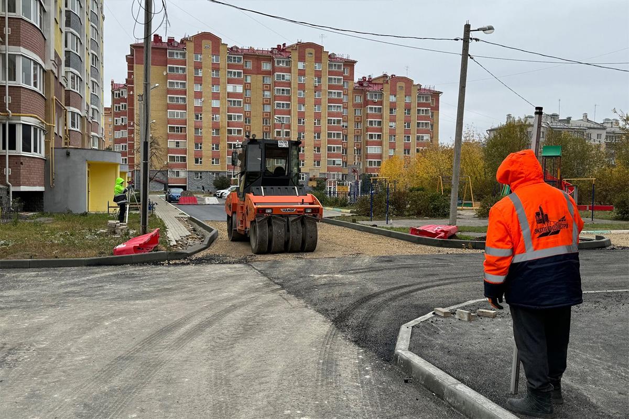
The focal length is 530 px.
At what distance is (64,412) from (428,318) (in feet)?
12.6

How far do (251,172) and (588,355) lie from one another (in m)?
10.1

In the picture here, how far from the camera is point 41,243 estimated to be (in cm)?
1289

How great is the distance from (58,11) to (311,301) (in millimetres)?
29573

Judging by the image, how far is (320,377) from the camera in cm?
443

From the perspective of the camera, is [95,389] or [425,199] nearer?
[95,389]

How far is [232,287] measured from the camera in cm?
851

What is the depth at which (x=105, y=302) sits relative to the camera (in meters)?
7.32

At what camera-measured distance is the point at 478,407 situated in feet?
11.9

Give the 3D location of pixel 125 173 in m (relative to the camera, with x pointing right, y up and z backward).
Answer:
(-13.83, 2.62, -38.97)

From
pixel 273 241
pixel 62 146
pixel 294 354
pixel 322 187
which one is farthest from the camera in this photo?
pixel 322 187

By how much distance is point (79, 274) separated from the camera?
972cm

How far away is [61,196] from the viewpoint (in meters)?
25.1

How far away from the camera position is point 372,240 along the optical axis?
52.5ft

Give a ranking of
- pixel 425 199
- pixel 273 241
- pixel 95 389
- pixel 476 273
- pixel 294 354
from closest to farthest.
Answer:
pixel 95 389 → pixel 294 354 → pixel 476 273 → pixel 273 241 → pixel 425 199

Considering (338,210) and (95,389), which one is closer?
(95,389)

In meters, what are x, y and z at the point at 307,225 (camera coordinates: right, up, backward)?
(-0.17, -0.40, -12.99)

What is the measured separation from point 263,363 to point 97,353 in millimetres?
1608

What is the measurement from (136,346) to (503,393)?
3.43 metres

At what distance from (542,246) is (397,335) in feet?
8.00

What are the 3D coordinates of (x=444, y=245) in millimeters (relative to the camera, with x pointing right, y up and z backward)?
(3613, -1010, -14812)

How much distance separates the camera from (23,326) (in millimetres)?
6043

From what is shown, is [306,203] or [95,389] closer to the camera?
[95,389]
